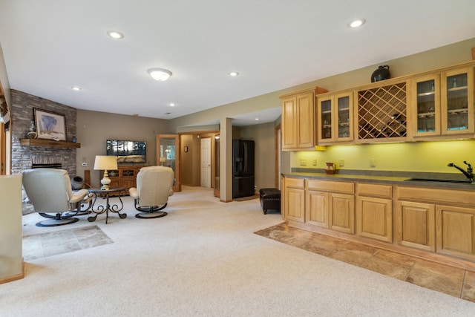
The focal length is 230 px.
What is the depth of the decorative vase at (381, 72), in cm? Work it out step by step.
Opposite edges: (371, 75), (390, 75)
Physical span ~ 28.8 cm
Span in the image = 390 - 371 = 19 px
Depth = focal length * physical span / span in the image = 230 * 28.8 / 19 = 348.6 cm
